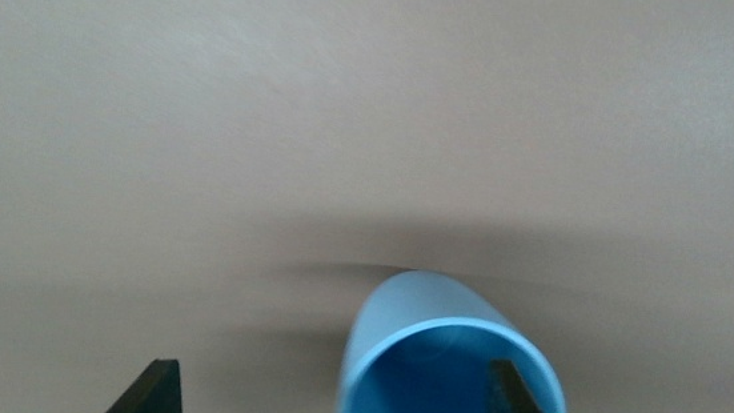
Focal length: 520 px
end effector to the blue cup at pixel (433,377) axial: 3.8 inches
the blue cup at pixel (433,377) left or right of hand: right
